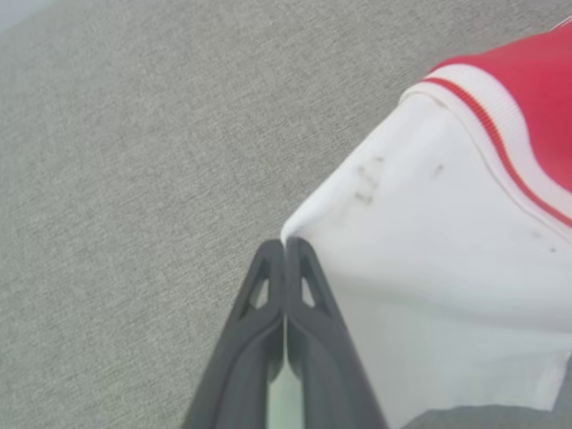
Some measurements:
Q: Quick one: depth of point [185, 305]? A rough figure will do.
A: 20 cm
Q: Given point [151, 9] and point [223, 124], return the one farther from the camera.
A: point [151, 9]
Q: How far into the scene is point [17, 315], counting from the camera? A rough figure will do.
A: 22 cm
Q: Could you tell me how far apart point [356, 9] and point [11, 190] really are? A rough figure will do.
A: 23 cm
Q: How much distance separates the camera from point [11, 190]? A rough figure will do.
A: 26 cm
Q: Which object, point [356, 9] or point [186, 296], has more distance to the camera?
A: point [356, 9]
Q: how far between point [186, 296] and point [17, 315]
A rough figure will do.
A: 10 cm
